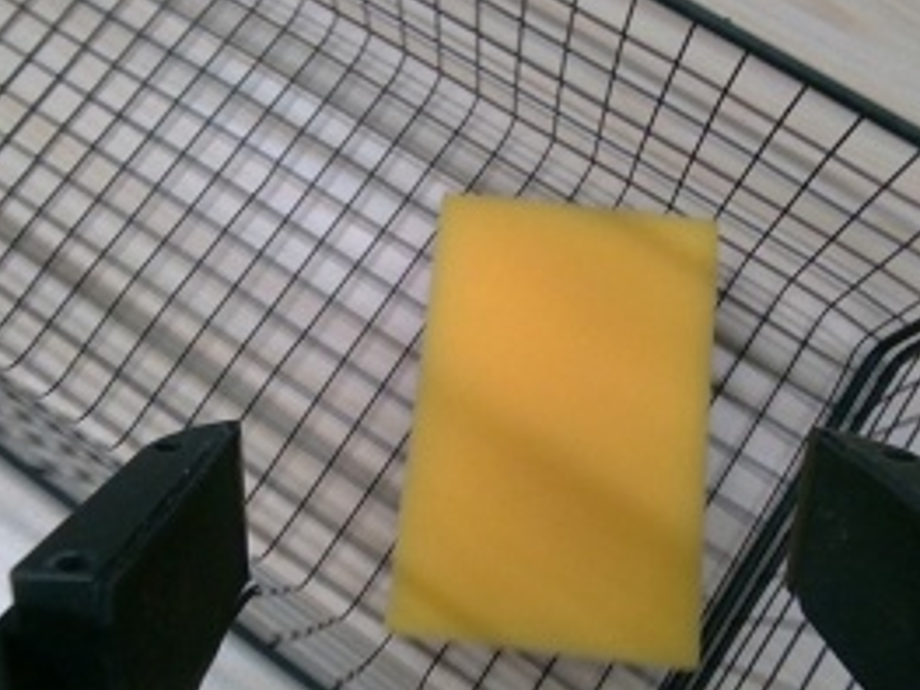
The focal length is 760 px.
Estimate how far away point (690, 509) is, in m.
0.17
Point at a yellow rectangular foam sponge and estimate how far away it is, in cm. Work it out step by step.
Pixel: (550, 520)
Opposite edges: (541, 649), (586, 210)
Span in the image = √((586 - 541)² + (649 - 210)²) = 441 px
Physical span ≈ 10.5 cm
Depth = focal length × physical span / span in the image = 760 × 10.5 / 441 = 18.1 cm
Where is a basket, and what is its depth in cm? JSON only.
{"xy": [92, 190], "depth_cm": 22.9}
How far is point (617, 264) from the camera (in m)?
0.18
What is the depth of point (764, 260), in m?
0.21
